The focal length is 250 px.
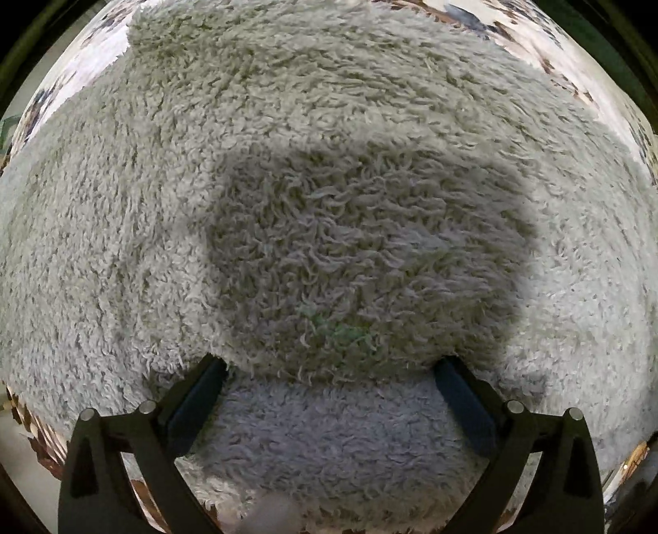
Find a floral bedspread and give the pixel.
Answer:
[547, 54]

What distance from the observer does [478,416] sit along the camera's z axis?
0.06m

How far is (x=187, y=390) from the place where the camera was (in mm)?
75

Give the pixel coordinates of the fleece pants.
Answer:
[329,173]

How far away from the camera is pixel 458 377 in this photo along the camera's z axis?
3.29 inches

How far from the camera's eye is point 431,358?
101 millimetres

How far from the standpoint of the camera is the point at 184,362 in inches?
4.09

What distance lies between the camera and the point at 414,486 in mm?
74

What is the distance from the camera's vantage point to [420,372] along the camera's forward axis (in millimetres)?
101

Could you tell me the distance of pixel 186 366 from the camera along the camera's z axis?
0.10m
